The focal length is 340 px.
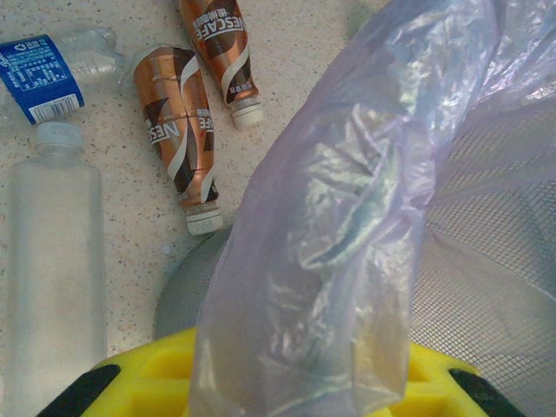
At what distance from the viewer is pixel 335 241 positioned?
0.202 feet

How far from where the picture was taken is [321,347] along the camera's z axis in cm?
5.6

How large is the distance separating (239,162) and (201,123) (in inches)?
3.09

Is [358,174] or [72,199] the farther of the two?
[72,199]

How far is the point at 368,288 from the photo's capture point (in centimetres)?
6.0

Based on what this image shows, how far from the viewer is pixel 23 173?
26.2cm

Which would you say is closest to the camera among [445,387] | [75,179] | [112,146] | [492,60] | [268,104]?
[445,387]

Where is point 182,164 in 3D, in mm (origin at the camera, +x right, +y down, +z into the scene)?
(-82, -37, 290)

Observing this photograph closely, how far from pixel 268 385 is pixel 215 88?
0.35m

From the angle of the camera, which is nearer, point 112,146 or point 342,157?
point 342,157

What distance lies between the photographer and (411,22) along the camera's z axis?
0.08 metres

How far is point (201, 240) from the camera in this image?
0.33 m

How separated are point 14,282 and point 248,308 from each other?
27.7 cm

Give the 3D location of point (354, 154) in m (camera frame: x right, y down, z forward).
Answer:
(0.015, -0.011, 0.067)

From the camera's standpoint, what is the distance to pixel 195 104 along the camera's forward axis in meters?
0.29

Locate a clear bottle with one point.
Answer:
(48, 261)

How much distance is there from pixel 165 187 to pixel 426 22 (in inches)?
11.04

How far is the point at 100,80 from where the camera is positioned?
0.870 ft
